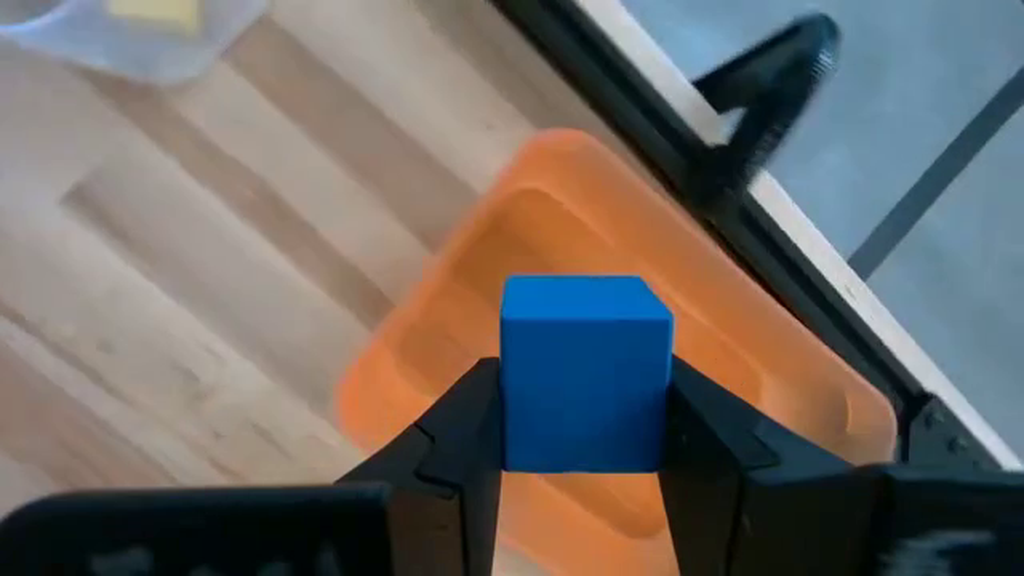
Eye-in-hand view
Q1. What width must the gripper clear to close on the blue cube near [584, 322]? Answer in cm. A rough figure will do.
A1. 3 cm

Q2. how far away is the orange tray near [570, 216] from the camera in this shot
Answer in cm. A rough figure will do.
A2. 24 cm

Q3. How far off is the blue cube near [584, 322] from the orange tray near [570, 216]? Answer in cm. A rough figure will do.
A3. 16 cm

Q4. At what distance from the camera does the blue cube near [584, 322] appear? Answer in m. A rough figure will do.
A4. 0.09 m

